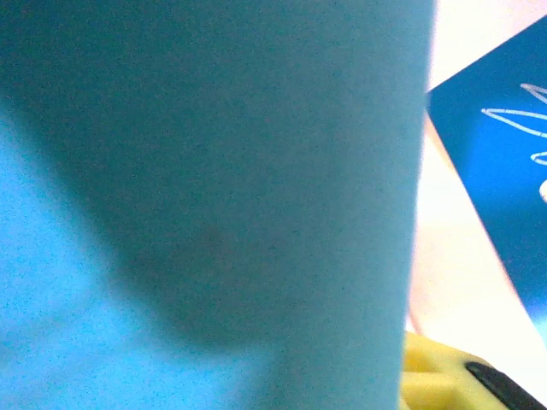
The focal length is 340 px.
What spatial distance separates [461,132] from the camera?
1.467 feet

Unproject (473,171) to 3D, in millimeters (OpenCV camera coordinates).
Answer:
(267, -45, 441)

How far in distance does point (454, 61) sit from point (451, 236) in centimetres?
23.7

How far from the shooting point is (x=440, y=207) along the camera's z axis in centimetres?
47.2

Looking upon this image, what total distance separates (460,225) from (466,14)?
27.7cm

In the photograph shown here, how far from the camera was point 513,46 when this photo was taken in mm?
402

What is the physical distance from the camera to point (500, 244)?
42.5cm

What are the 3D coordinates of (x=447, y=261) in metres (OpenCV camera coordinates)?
(0.247, 0.080, 0.470)

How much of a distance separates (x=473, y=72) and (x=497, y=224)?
0.20 m

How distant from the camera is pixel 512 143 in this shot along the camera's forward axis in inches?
16.09

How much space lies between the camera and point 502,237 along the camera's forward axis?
0.42 meters

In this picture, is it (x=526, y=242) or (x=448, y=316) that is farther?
(x=448, y=316)

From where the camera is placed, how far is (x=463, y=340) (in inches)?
18.14

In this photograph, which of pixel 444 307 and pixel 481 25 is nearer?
pixel 481 25

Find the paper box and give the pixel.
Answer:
(214, 213)

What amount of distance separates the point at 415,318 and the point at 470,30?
0.41 m

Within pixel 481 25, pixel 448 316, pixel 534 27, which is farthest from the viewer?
pixel 448 316

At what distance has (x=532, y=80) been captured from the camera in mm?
391
